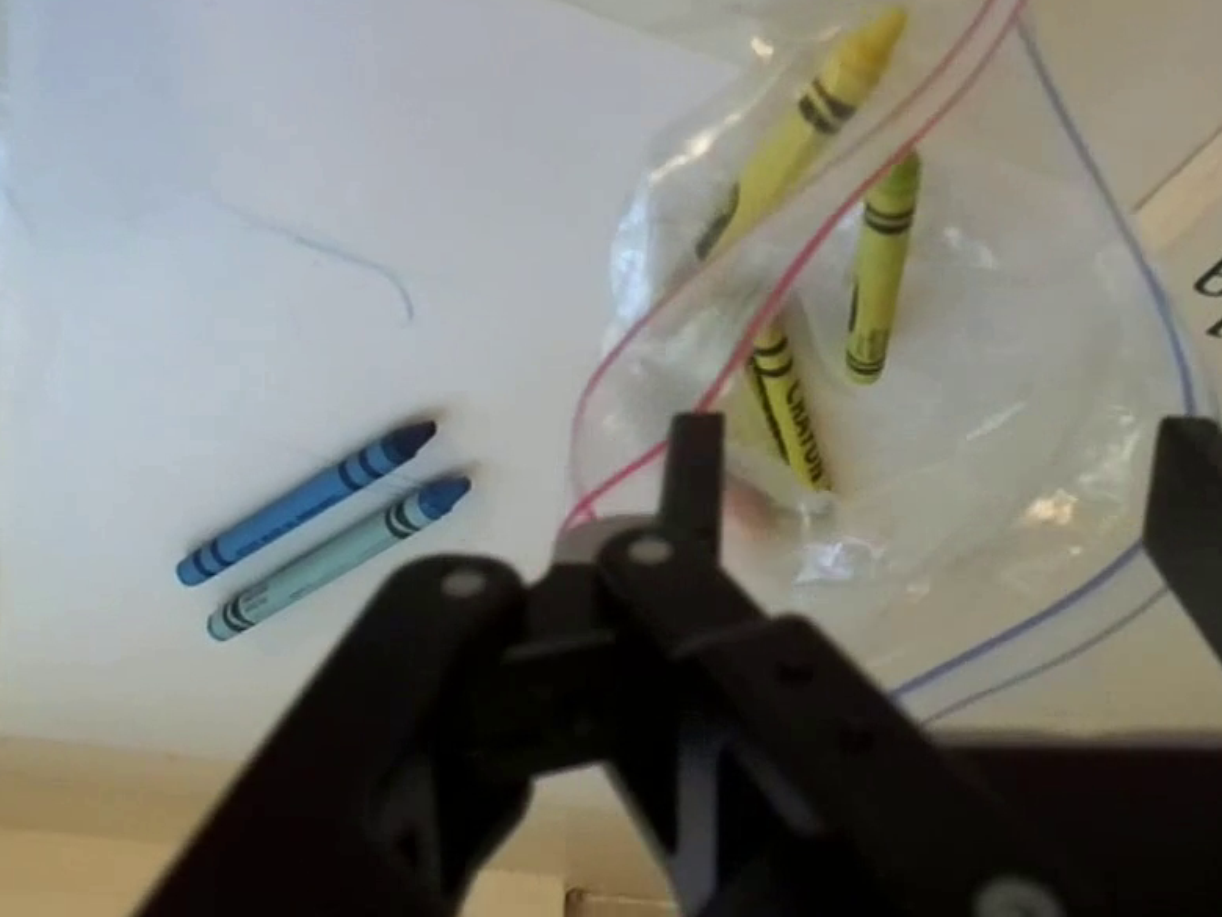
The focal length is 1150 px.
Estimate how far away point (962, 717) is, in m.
0.364
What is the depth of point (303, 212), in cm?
21.9
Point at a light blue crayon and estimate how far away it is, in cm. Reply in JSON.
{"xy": [342, 557], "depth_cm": 28.4}
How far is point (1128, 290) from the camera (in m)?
0.233
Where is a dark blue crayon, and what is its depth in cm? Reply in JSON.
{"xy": [310, 500], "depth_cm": 26.7}
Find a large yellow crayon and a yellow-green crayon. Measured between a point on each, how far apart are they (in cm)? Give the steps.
Large yellow crayon: pixel (801, 135), depth ≈ 21.3 cm
Yellow-green crayon: pixel (881, 267), depth ≈ 22.6 cm
Gap across the image ≈ 2.9 cm
Depth gap = 22.6 - 21.3 = 1.3 cm
Distance = √(gap across the image² + depth gap²) = √(2.9² + 1.3²) = 3.2 cm
